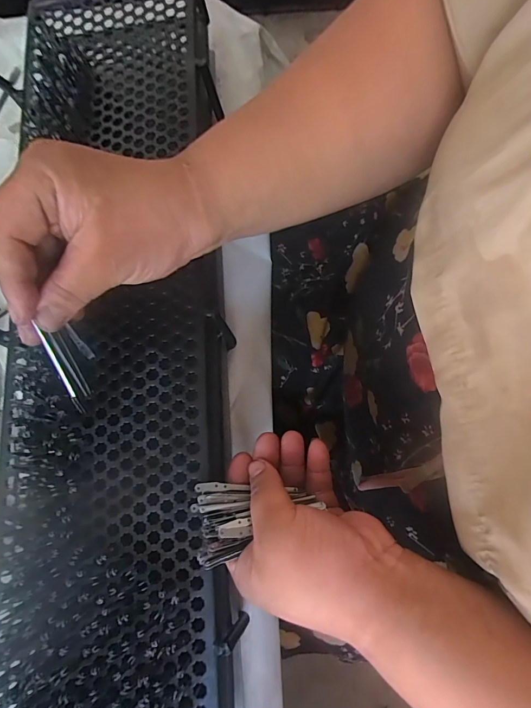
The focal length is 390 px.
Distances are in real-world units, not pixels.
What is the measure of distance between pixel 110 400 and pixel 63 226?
0.107 meters

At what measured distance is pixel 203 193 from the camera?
24.6 cm

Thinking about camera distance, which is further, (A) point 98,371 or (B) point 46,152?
(A) point 98,371

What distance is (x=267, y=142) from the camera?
0.837ft

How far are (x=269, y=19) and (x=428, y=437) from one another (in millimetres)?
1354

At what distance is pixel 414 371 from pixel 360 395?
7.5 cm

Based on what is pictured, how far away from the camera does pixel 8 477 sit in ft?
0.867

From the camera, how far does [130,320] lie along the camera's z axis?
0.290 meters

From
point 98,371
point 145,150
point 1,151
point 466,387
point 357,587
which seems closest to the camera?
point 357,587

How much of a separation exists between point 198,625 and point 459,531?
0.545 ft

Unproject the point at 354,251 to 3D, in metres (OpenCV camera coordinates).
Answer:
(0.085, -0.087, 0.368)

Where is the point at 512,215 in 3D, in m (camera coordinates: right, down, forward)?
(0.112, -0.059, 0.173)

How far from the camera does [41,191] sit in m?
0.215

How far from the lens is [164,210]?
23.6 cm

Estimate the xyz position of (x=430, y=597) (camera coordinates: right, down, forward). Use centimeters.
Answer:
(8.6, 12.8, 17.3)

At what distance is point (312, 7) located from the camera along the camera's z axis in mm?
1227

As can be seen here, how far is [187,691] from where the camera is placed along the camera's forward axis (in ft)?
0.656

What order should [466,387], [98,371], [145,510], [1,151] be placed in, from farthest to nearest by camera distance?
[1,151], [98,371], [145,510], [466,387]

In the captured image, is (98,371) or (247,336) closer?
(98,371)

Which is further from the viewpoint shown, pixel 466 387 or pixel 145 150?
pixel 145 150

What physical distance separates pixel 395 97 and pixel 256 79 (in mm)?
258

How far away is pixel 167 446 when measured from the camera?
0.255 meters

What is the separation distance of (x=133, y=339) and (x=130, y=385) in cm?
3.3
